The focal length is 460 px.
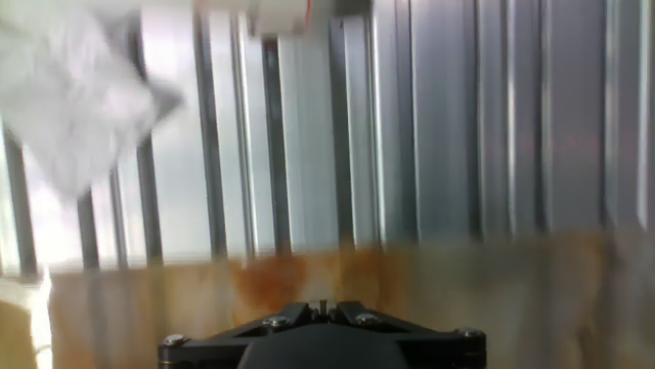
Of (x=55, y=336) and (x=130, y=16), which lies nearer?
(x=130, y=16)

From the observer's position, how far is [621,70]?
276 mm

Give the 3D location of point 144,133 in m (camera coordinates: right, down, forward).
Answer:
(-0.111, -0.028, 0.278)

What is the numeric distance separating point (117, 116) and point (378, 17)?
0.540 ft

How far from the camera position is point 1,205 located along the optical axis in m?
0.286

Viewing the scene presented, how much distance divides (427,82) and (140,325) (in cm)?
23.3

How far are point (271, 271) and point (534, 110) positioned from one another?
18.8 centimetres

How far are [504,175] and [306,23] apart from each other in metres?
0.150

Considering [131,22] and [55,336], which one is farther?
[55,336]

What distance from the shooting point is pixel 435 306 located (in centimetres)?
28.9

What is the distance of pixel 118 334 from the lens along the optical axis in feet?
0.963

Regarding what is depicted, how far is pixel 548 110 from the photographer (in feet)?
0.914

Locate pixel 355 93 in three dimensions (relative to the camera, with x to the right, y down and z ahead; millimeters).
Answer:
(15, -52, 278)

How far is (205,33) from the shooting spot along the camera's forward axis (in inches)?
10.80

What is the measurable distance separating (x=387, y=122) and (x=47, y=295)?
23.8 centimetres

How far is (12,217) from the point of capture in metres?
0.287

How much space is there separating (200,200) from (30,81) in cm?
11.8

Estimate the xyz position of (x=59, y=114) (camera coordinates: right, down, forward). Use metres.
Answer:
(-0.161, -0.039, 0.276)

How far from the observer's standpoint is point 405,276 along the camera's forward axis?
0.288 metres

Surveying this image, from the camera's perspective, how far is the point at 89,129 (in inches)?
10.93
